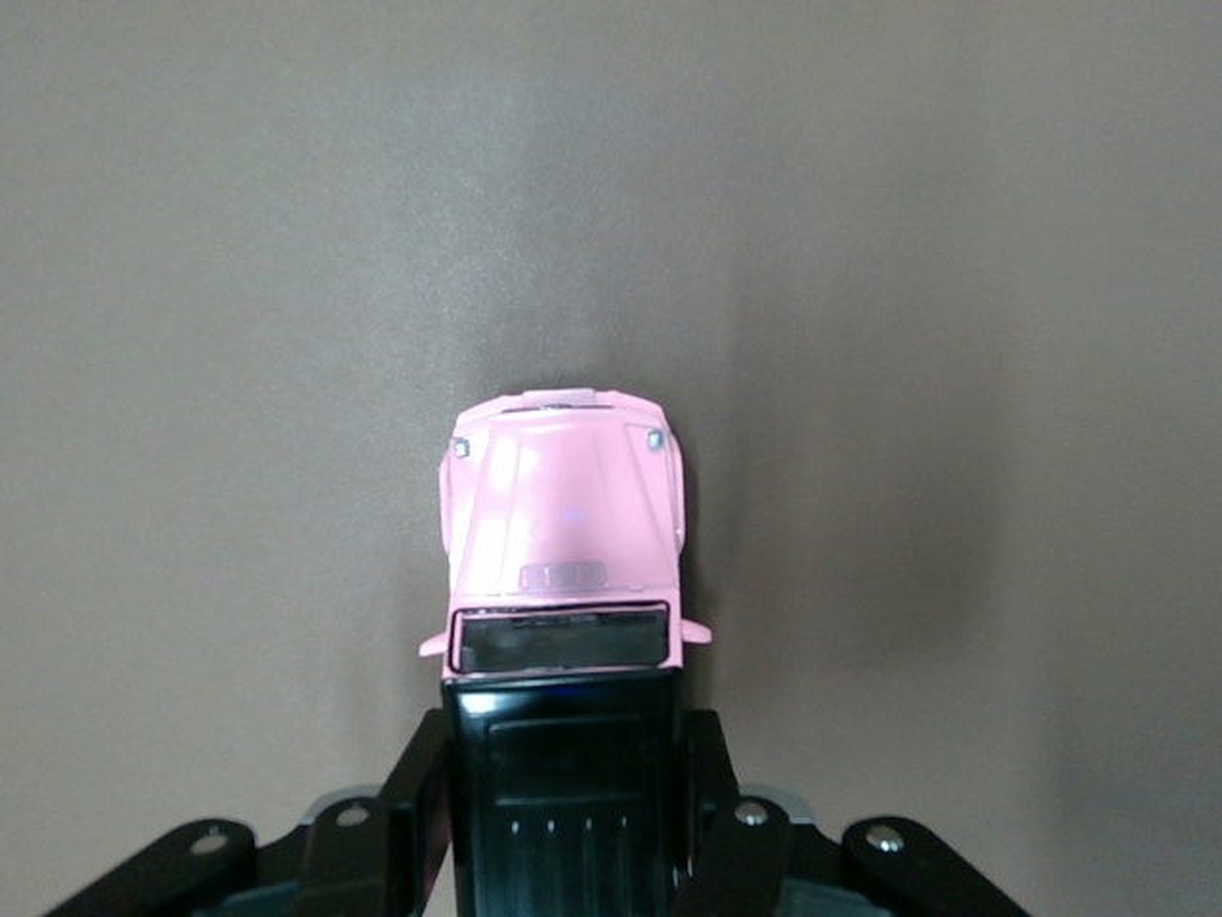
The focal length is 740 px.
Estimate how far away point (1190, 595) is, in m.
0.186
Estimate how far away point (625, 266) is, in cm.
18.1
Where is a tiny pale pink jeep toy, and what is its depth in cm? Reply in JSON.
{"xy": [562, 478], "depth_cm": 14.8}
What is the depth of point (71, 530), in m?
0.185
